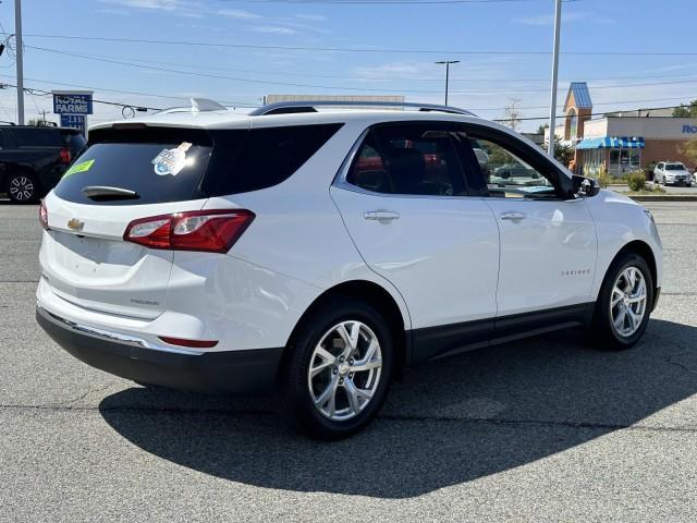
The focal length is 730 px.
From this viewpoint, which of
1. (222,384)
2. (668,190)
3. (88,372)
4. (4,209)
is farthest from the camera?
(668,190)

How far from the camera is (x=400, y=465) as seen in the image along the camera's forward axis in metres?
3.70

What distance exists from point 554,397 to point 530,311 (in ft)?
1.99

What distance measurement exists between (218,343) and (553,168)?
9.63 ft

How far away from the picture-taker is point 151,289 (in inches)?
139

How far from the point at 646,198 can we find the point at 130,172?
28322 mm

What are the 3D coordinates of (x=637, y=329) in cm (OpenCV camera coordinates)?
(234, 55, 590)

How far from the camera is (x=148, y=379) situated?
3.67 metres

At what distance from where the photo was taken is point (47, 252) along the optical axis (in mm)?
4301

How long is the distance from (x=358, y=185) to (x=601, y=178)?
48.1 meters

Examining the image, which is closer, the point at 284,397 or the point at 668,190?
the point at 284,397

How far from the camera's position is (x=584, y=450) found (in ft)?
12.8

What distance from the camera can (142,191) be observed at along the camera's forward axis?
3.70m

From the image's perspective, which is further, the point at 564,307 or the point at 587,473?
the point at 564,307

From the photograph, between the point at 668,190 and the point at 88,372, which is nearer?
the point at 88,372

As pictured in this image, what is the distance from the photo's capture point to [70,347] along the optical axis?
3930mm

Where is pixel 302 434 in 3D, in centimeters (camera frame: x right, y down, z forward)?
(-25, 94, 396)

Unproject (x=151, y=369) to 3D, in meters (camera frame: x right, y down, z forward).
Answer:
(-0.96, 0.53, 3.57)

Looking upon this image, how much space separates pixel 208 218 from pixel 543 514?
203cm

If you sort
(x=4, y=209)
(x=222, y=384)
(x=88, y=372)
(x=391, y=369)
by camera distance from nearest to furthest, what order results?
(x=222, y=384)
(x=391, y=369)
(x=88, y=372)
(x=4, y=209)

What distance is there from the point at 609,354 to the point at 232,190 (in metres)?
3.57

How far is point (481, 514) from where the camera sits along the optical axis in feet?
10.5

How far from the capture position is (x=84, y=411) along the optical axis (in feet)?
14.5
